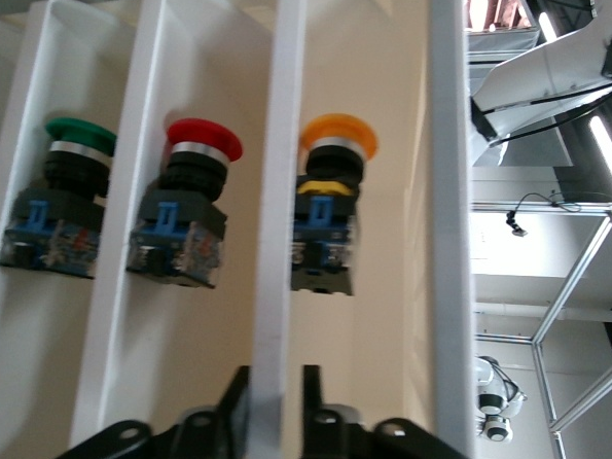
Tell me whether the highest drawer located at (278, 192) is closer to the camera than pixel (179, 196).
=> yes
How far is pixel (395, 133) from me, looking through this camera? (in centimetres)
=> 26.6 cm
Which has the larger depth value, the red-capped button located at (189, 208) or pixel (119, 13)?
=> pixel (119, 13)
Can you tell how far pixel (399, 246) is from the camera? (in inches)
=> 13.8 in
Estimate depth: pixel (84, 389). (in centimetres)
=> 15.2 cm
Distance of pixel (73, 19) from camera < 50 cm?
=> yes
